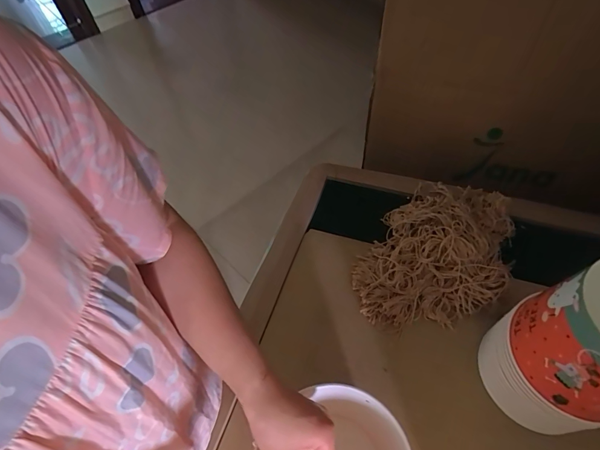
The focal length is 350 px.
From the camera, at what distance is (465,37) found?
0.832m

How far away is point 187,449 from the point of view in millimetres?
376

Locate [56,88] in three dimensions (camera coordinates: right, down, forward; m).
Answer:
(-0.149, -0.084, 0.234)

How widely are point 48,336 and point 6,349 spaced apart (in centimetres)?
2.0

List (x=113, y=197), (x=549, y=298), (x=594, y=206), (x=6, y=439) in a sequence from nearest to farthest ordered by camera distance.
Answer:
1. (x=6, y=439)
2. (x=113, y=197)
3. (x=549, y=298)
4. (x=594, y=206)

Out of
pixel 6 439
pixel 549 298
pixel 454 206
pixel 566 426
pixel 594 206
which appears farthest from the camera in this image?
pixel 594 206

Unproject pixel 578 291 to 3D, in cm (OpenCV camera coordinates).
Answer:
(27.7, 6.6, 33.2)

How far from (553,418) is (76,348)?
21.55 inches

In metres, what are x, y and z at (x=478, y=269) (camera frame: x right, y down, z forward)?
(0.276, 0.068, 0.526)

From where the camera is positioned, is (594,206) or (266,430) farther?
(594,206)

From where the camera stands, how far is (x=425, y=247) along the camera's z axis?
547 mm

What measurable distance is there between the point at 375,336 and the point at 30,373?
17.47 inches

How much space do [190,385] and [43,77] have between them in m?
0.299

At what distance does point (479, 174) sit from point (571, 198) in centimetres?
20.3

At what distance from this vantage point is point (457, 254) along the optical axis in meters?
0.534

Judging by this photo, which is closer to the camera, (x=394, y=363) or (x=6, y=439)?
(x=6, y=439)

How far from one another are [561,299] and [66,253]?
17.53 inches

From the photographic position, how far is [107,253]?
270 millimetres

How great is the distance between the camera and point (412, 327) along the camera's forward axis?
1.800 ft

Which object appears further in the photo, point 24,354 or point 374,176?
point 374,176

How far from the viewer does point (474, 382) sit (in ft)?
1.613

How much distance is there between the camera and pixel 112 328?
25.9cm

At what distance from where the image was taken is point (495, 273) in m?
0.519
